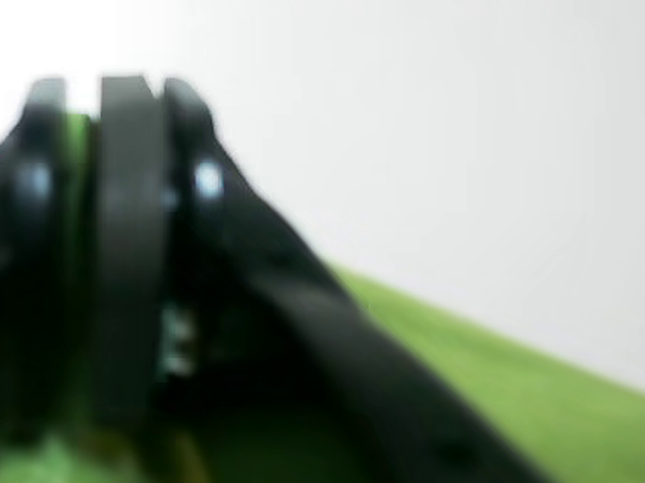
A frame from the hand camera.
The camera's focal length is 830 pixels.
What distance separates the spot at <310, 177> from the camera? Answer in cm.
14.7 cm
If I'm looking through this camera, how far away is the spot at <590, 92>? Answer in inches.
6.8 in
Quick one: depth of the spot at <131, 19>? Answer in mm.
139 mm
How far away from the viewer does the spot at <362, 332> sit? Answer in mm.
83 mm
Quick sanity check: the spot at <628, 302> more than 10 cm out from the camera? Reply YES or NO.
YES
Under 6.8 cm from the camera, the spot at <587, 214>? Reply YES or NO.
NO
